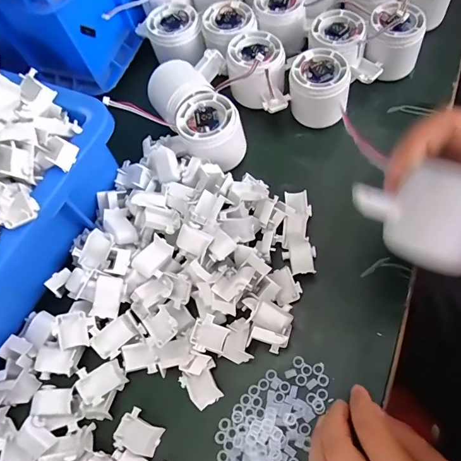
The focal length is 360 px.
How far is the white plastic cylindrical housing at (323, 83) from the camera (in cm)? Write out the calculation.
Opposite edges: (320, 47), (320, 129)
Physical size: about 8.2 cm
Apparent size = 129 - 47 = 82 px
Depth = focal length * physical size / apparent size = 360 * 8.2 / 82 = 36.0 cm
